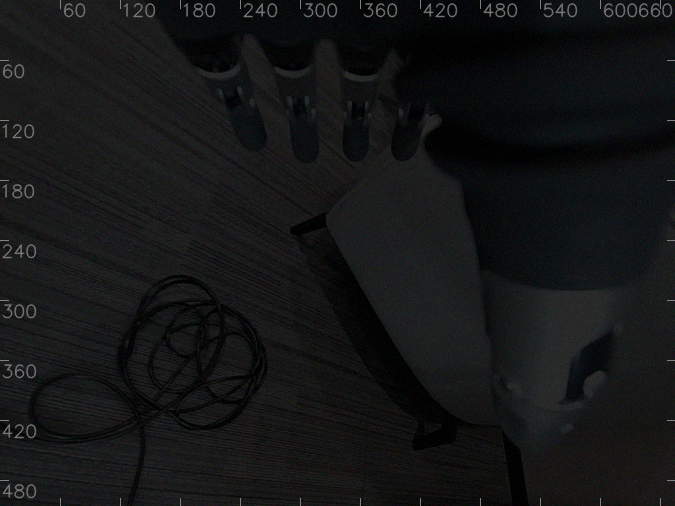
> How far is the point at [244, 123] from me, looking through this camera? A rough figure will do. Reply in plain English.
Depth: 5 in.
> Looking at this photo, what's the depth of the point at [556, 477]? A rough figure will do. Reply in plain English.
Somewhere near 40 in.
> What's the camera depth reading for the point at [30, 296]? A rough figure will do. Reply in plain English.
Around 16 in.
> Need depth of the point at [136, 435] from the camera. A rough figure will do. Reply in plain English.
Depth: 18 in.
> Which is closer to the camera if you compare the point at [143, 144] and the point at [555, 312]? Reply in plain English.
The closer one is the point at [555, 312].
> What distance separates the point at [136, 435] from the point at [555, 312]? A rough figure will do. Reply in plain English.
They're about 21 in apart.
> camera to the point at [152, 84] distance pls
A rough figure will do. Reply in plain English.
Somewhere near 26 in.
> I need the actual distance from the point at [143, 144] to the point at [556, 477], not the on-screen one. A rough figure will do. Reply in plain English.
~55 in
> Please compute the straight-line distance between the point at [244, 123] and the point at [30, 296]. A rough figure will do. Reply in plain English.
Approximately 18 in.
